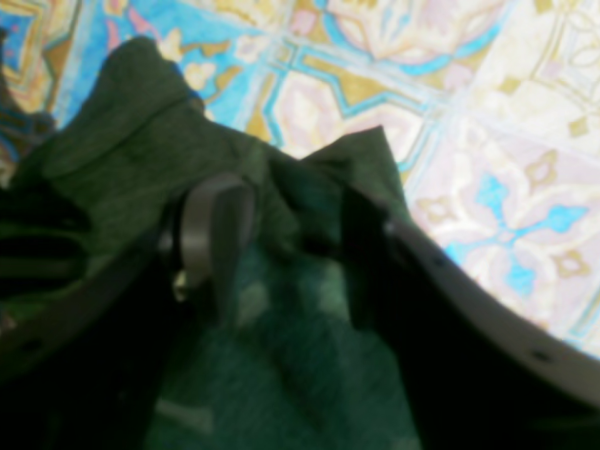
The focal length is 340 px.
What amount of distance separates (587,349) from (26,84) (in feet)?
1.00

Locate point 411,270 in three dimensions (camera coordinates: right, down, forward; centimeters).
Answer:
(2.5, 1.0, 7.8)

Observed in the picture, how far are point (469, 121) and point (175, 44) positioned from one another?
5.46 inches

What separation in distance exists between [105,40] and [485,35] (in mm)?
173

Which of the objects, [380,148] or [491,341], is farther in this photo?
[380,148]

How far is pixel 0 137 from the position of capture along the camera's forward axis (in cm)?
17.8

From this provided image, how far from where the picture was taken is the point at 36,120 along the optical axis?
0.17 metres

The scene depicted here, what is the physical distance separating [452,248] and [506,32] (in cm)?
9.3

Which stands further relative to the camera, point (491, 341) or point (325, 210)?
point (325, 210)

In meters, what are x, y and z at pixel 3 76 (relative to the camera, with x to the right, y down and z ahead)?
(-0.156, -0.078, 0.171)

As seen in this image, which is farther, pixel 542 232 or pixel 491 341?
pixel 542 232

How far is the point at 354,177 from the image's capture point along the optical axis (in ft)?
0.49

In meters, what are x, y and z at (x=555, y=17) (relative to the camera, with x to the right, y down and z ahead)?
(0.103, -0.084, 0.142)

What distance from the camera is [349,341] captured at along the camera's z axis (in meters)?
0.17

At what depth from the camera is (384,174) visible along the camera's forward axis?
0.16 m

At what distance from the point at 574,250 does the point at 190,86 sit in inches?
7.41

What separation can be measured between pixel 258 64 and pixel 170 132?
0.168 ft

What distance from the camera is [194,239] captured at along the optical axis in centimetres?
8.5

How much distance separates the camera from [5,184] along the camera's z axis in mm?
182

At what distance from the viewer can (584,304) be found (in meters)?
0.16

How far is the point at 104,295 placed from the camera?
67mm
